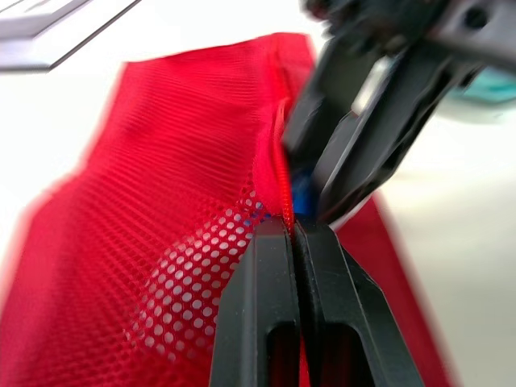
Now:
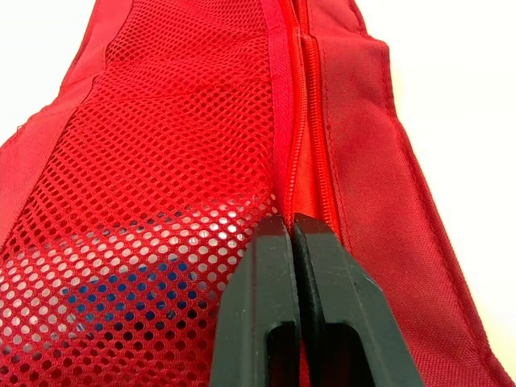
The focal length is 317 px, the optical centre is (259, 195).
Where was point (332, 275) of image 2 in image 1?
on the gripper
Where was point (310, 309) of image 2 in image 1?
on the gripper
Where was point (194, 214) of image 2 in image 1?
moved
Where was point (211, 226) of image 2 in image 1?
moved
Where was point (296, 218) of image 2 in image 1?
on the gripper
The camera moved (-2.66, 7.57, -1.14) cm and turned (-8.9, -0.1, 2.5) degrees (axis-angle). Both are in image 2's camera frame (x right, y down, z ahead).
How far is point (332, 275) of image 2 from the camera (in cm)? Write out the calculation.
Same point in image 1: it moves with the camera, so can't triangulate
Depth by eye ≈ 6.4 cm
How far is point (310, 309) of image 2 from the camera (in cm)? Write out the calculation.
Same point in image 1: it moves with the camera, so can't triangulate
Depth by eye ≈ 6.2 cm
